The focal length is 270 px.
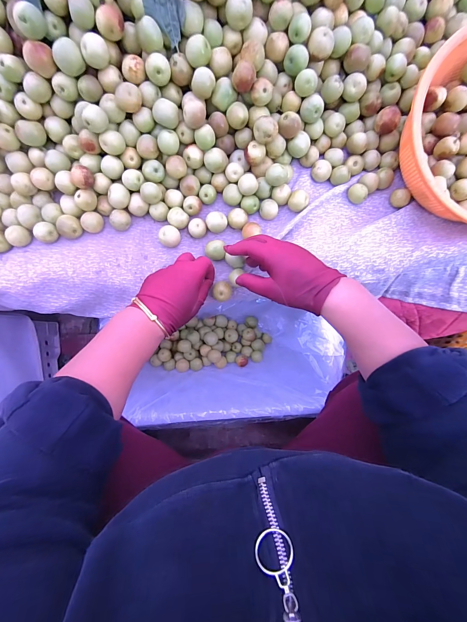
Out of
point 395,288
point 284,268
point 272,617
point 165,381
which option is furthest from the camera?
point 165,381

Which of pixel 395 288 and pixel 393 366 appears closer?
pixel 393 366

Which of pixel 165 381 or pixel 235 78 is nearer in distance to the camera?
pixel 235 78

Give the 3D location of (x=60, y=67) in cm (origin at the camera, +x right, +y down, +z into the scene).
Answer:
(-21.2, -29.8, 33.6)

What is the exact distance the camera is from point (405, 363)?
264 millimetres

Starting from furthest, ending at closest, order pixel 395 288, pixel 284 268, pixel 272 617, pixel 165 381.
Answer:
pixel 165 381 → pixel 395 288 → pixel 284 268 → pixel 272 617

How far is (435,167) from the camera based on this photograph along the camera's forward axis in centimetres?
40.2

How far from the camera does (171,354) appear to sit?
25.69 inches

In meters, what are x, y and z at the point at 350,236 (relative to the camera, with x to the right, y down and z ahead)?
(0.173, -0.111, 0.407)

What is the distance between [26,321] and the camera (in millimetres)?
610

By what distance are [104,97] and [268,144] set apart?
0.226m

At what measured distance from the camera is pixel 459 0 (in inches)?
16.45

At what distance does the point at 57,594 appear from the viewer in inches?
5.94

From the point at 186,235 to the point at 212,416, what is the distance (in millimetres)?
318

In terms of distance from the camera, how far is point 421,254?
404mm

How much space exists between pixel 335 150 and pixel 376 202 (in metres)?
0.106

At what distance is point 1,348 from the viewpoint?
1.779 feet

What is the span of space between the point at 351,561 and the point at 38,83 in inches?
22.52

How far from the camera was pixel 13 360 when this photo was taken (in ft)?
1.860

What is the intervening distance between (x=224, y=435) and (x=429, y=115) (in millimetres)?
770

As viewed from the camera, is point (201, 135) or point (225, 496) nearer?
point (225, 496)

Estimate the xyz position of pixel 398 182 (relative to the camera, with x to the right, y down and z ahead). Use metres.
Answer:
(0.269, -0.210, 0.447)

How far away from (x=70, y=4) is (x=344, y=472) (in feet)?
1.800
